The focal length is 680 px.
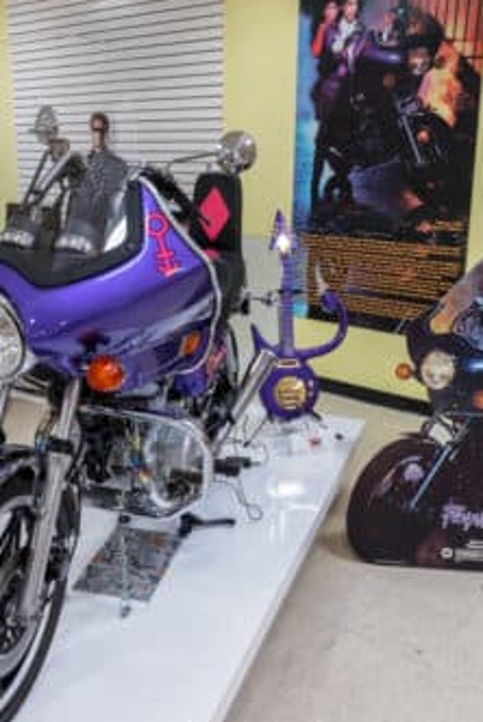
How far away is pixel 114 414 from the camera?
6.05 feet

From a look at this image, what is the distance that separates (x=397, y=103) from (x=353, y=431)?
6.84 feet

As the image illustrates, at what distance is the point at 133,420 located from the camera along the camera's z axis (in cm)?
196

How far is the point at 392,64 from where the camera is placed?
4008 millimetres

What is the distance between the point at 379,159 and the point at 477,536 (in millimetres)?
2445

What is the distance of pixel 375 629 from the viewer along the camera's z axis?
2404 mm

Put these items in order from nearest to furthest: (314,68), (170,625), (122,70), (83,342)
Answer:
(83,342) < (170,625) < (314,68) < (122,70)

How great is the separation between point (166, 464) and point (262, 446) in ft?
3.37

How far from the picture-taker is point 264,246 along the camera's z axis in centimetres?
306

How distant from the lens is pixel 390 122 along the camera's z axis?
4.09m

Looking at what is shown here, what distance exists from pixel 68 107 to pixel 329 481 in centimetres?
172

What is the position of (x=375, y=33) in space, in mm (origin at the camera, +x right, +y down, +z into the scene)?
(811, -1989, 4026)

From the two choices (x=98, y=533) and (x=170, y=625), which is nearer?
(x=170, y=625)

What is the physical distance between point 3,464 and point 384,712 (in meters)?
1.35

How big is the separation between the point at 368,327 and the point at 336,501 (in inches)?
63.9

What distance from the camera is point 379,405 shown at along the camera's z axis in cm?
460

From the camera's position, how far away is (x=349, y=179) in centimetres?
435

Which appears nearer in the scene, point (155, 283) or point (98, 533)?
point (155, 283)

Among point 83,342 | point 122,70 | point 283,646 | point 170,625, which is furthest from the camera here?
point 122,70

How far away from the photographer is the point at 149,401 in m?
2.05

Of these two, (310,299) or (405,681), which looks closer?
(405,681)

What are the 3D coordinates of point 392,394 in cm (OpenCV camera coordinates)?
(99, 21, 455)

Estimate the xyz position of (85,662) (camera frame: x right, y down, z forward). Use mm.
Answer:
(-401, 769, 1810)
